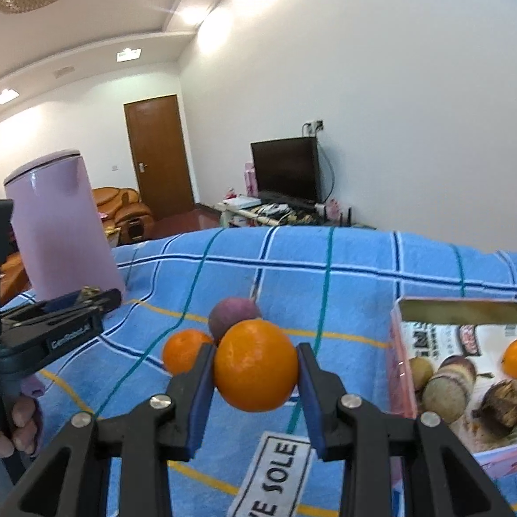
The camera depth at the orange @ (255, 358) is 4 inches.
The camera depth at the small yellow-brown fruit @ (421, 367) is 6 inches.
